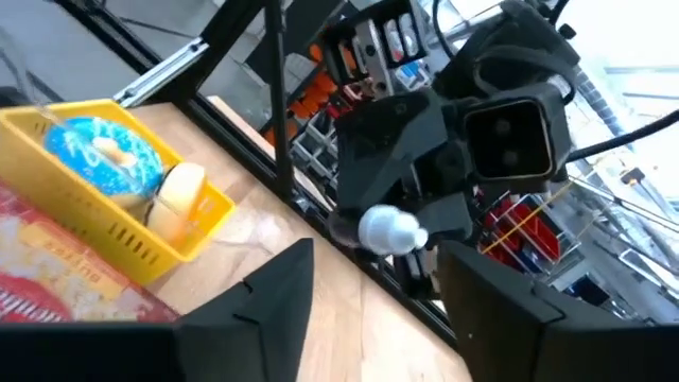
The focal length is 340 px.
In standard image coordinates, where y grows downward, which of the blue-iced donut at 128,180 or the red popcorn packet at 62,287 has the smaller y value?
Options: the red popcorn packet | the blue-iced donut
the blue-iced donut
Seen through the back of a slide of this image, which side holds the red popcorn packet at 62,287, left or right?
Options: left | right
right
When the gripper slides sideways to push the red popcorn packet at 62,287, which side of the gripper leads, left or right, from the camera's view?
Options: right | left
left
Measuring x from the photo's centre, increasing to the right, is the blue-iced donut at 128,180's horizontal error negative or positive?
Options: positive | negative
negative
Trimming one side off the image so that the part of the yellow basket at 40,179 is cut out, which side goes, the right or left?
Options: left | right
left
